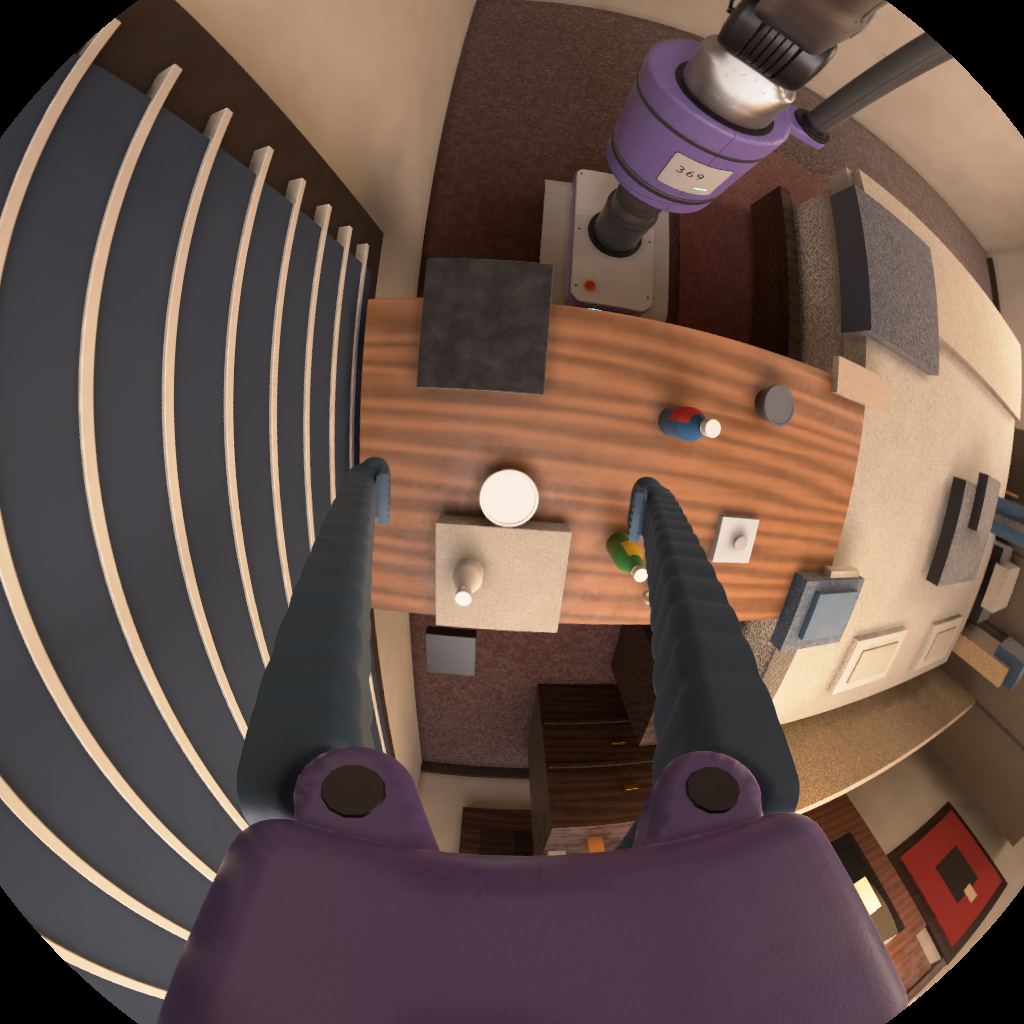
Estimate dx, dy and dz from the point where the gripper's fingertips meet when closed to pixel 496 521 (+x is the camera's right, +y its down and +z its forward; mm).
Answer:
(-30, 33, 446)

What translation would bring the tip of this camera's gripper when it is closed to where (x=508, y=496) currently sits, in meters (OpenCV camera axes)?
(-0.006, -0.016, 0.434)

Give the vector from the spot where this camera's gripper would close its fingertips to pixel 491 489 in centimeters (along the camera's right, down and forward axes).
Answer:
(-3.9, -2.9, 42.9)

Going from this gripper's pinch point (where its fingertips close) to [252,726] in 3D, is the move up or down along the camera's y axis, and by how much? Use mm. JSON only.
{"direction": "down", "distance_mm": 52}

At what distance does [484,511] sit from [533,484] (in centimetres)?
10.9

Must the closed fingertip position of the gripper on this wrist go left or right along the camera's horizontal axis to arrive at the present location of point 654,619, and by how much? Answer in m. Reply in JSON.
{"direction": "right", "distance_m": 0.059}

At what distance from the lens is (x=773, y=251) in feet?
3.491

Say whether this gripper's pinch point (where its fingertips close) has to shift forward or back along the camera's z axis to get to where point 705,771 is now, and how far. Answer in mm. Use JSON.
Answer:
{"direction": "back", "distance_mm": 258}

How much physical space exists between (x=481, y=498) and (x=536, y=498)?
0.106 metres

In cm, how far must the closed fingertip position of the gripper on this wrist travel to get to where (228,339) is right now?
38.8

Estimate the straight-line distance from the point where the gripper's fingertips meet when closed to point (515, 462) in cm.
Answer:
47.1

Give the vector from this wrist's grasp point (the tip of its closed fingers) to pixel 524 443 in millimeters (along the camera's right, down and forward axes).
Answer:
(26, -123, 453)

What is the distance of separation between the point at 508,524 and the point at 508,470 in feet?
0.353

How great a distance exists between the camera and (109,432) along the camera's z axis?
0.191m

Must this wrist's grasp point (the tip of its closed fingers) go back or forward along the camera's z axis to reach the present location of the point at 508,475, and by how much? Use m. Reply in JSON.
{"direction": "forward", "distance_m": 0.422}

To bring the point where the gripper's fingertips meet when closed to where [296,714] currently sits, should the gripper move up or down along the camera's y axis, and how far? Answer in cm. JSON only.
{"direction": "down", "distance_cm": 5.1}

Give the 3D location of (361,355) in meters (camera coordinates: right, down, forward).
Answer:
(-0.346, -0.359, 0.781)

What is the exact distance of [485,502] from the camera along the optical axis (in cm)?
73.9

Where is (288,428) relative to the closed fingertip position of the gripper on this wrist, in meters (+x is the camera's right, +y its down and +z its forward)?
(-0.352, -0.118, 0.220)

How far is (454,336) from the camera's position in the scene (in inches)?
25.64
